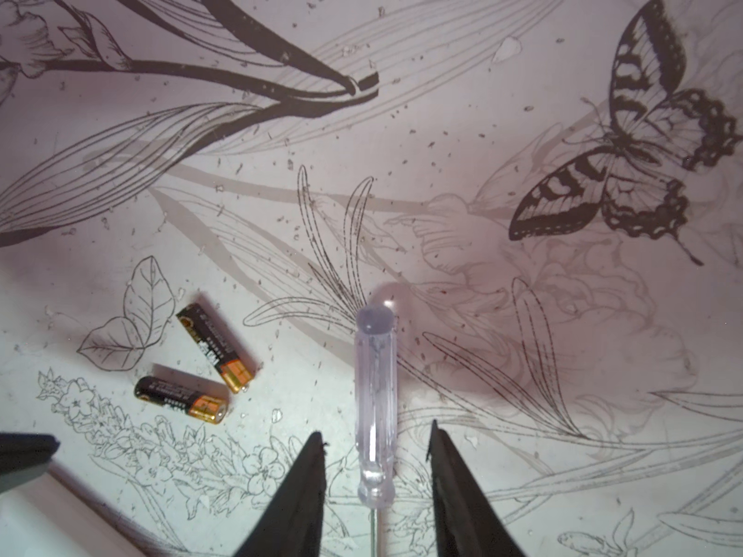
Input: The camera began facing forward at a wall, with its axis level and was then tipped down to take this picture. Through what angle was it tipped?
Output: 78°.
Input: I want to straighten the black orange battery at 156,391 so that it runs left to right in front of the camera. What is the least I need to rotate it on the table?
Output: 13°.
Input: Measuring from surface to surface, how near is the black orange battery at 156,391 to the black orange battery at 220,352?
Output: 1 cm.
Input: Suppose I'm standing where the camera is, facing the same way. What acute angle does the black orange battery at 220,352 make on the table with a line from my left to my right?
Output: 49°.
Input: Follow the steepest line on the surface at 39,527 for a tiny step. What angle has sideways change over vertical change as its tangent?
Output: 80°.
